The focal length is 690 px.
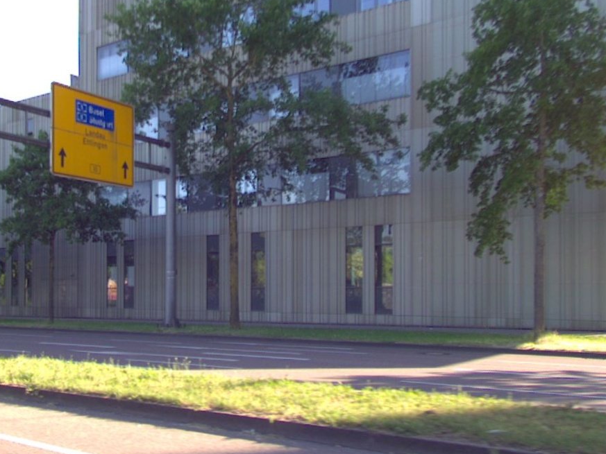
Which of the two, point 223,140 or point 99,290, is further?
point 99,290

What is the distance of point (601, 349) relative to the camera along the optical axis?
18805mm

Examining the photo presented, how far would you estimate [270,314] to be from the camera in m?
32.3

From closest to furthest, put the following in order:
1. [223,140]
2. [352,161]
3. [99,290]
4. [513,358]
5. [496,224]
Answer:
[513,358]
[496,224]
[352,161]
[223,140]
[99,290]

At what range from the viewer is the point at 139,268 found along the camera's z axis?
36223mm

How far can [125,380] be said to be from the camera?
8597 millimetres

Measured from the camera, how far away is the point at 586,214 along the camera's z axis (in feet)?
87.9

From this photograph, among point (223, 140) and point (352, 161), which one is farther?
point (223, 140)

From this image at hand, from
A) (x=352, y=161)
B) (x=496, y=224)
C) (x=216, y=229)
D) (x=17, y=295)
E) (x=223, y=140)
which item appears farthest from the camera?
(x=17, y=295)

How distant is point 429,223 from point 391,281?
267cm

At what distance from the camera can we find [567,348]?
1927cm

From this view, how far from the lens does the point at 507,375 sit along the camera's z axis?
12850 mm

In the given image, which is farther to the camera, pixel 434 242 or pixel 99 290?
pixel 99 290

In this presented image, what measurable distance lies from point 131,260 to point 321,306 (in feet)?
38.4

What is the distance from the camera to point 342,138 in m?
25.8

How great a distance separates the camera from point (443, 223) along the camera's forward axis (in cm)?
2903

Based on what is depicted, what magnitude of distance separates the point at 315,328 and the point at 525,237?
324 inches

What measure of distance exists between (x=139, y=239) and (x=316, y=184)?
10.5m

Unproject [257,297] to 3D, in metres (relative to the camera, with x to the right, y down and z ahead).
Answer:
(-2.14, 3.21, 32.68)

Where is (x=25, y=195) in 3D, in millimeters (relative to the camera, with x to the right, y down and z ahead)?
(-12073, -1414, 28873)

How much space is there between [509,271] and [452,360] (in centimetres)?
1163

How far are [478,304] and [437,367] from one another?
14.4 metres

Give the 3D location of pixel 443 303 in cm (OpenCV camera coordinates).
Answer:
(537, 300, 2874)
